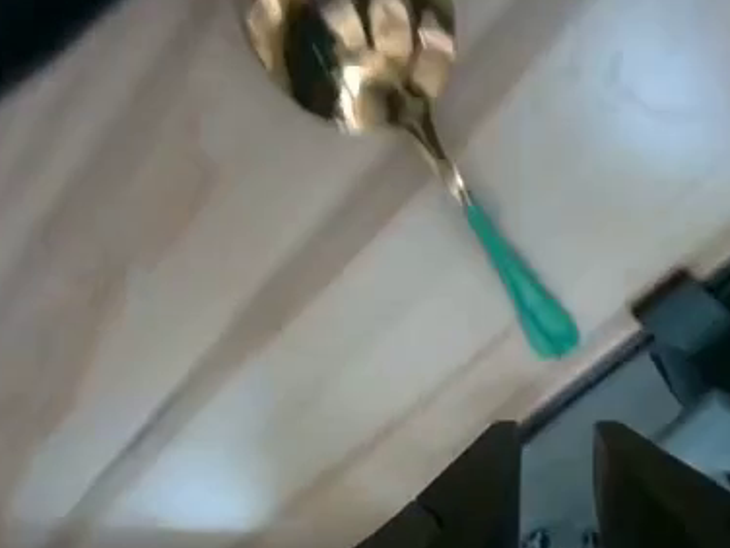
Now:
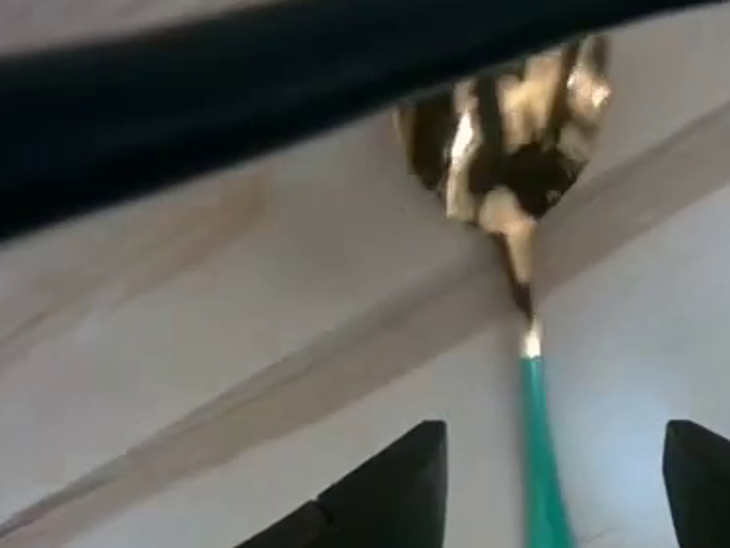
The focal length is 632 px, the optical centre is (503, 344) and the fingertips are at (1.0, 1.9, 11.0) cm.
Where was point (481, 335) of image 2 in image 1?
[419, 194]
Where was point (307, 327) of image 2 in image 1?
[284, 240]
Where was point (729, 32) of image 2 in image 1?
out of view
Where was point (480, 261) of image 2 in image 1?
[395, 150]
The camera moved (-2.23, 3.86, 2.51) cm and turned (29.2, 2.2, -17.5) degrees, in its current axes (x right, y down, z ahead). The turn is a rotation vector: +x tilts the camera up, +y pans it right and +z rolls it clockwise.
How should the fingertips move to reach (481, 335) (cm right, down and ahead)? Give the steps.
Same point in image 1: (419, 194)
Lens distortion: small
Corrected for the turn = (419, 194) rotated by (-29.2, -2.2, 17.5) degrees = (393, 495)
Disparity in y = 495 - 335 = 160 px
Pixels from centre = 495 - 344 = 151 px
Depth = (focal length * move down - pixels from centre * move ahead) / disparity = (632 * 3.86 - 151 * 2.51) / 160 = (2439.52 - 379.01) / 160 = 2060.51 / 160 = 12.9 cm
Right of the camera = (x - centre x) * depth / focal length = (481 - 503) * 12.9 / 632 = -0.4 cm
Down from the camera = (y - centre y) * depth / focal length = (335 - 344) * 12.9 / 632 = -0.2 cm
From the fingertips = (right, down, depth) - fingertips = (-0.4, -0.2, 12.9) - (1.0, 1.9, 11.0) = (-1.4, -2.1, 1.9) cm
Would closing now pinch that exact spot? no
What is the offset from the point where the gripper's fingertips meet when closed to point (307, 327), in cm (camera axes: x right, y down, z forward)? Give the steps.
Same point in image 1: (284, 240)
Lens distortion: small
Corrected for the turn = (284, 240) rotated by (-29.2, -2.2, 17.5) degrees = (244, 498)
Disparity in y = 498 - 327 = 171 px
Pixels from centre = 498 - 344 = 154 px
Depth = (focal length * move down - pixels from centre * move ahead) / disparity = (632 * 3.86 - 154 * 2.51) / 171 = (2439.52 - 386.54) / 171 = 2052.98 / 171 = 12.0 cm
Right of the camera = (x - centre x) * depth / focal length = (307 - 503) * 12.0 / 632 = -3.7 cm
Down from the camera = (y - centre y) * depth / focal length = (327 - 344) * 12.0 / 632 = -0.3 cm
From the fingertips = (right, down, depth) - fingertips = (-3.7, -0.3, 12.0) - (1.0, 1.9, 11.0) = (-4.7, -2.2, 1.0) cm
Would closing now pinch that exact spot? no
